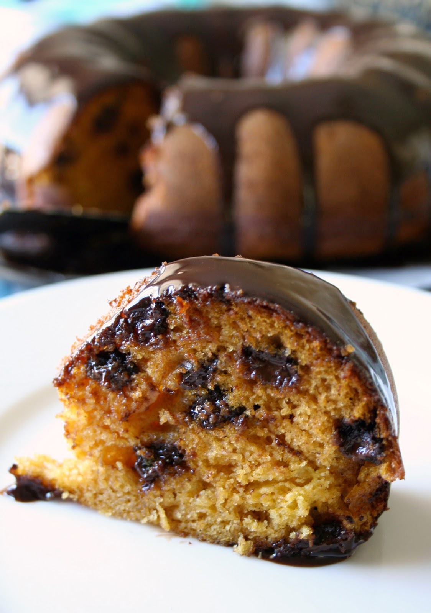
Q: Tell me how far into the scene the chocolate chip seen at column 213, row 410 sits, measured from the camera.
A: ~25.1 centimeters
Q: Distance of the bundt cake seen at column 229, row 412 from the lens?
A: ~25.0 centimeters
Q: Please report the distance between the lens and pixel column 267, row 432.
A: ~24.9 centimeters
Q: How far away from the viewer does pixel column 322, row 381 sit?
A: ~23.9 centimeters
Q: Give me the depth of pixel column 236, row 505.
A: ~25.7 centimeters
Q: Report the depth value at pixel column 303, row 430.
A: ~24.6 centimeters
